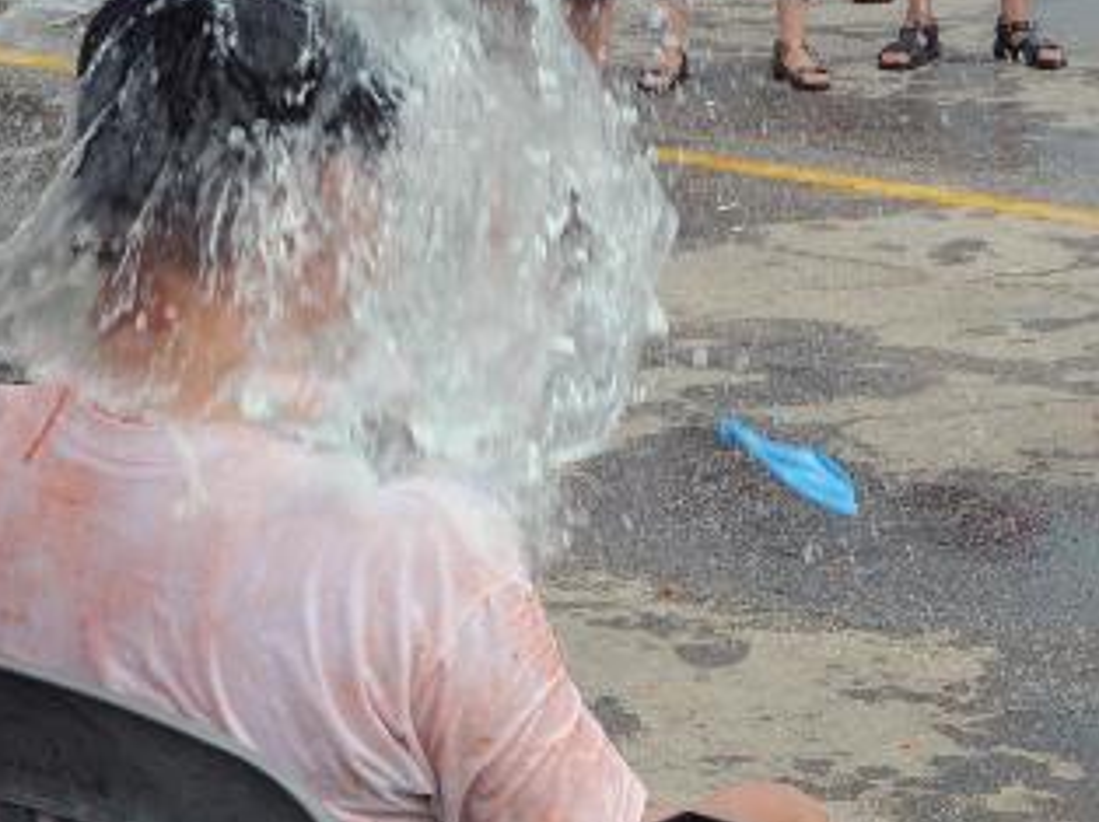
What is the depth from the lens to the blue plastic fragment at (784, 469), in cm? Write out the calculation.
Opposite edges: (717, 424), (860, 502)
Physical span across the line of sight ≈ 30.3 cm
Apparent span = √((860 − 717)² + (502 − 424)²) = 163 px
Focal length ≈ 3550 px
Depth = focal length × physical span / apparent span = 3550 × 30.3 / 163 = 659.9 cm
